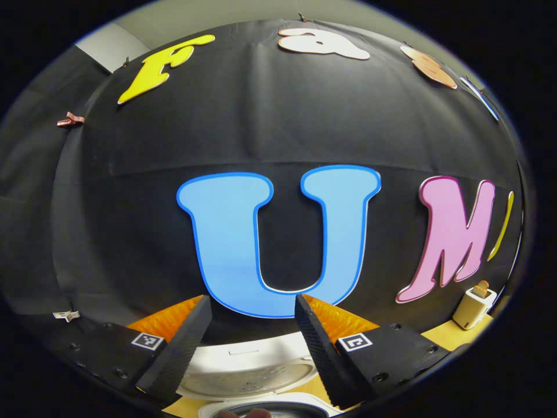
Question: Find the real distance, not the image one, between point (176, 302) and point (286, 171).
A) 0.36 m
B) 0.17 m
C) 0.77 m
D) 0.08 m
Answer: A) 0.36 m

Question: So how far away from us is point (290, 319) in this picture?
A) 0.75 m
B) 0.30 m
C) 1.17 m
D) 0.47 m
Answer: B) 0.30 m

Question: What distance is point (412, 208) from the camera at?
A) 0.49 m
B) 0.26 m
Answer: B) 0.26 m

